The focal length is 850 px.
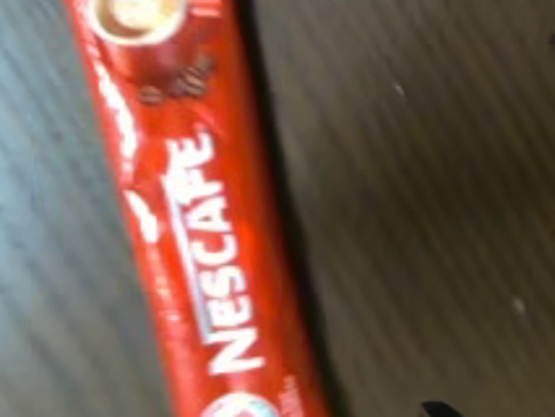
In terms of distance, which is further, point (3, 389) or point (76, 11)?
point (3, 389)

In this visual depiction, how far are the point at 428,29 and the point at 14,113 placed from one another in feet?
0.266

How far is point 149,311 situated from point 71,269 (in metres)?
0.018

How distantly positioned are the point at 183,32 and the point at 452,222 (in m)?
0.065

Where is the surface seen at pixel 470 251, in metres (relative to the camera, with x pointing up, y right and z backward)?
(-0.008, 0.038, -0.172)

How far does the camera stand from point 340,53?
16.2 cm

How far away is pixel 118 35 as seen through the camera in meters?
0.146

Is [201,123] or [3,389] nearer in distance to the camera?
[201,123]

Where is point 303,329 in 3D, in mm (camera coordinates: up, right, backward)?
(-24, 5, -170)

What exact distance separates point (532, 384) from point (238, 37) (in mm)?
93

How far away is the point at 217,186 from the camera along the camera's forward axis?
6.08 inches

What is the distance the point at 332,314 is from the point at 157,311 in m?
0.036

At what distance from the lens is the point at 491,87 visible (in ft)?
0.542

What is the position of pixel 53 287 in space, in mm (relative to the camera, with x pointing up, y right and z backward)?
(-16, -46, -168)

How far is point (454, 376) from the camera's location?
17.8 cm

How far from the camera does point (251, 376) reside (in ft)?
0.537

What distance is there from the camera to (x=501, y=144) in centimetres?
16.8

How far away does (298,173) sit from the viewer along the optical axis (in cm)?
16.6

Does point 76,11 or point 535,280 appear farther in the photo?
point 535,280

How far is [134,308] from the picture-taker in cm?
17.0

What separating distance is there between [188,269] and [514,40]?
0.246 ft
